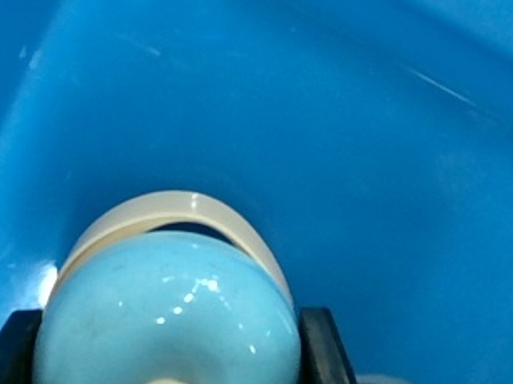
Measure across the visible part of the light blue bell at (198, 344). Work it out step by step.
True size ≈ 5.5 cm
Endpoints: (35, 344), (301, 344)
Apparent size = 301 - 35 = 266 px
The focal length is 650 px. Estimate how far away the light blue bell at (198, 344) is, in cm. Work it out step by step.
Depth = focal length × true size / apparent size = 650 × 5.5 / 266 = 13.4 cm
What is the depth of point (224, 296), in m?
0.129
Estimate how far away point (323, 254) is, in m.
0.165
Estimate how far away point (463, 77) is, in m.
0.148
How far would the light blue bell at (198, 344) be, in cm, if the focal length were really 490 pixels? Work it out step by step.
Depth = focal length × true size / apparent size = 490 × 5.5 / 266 = 10.1 cm
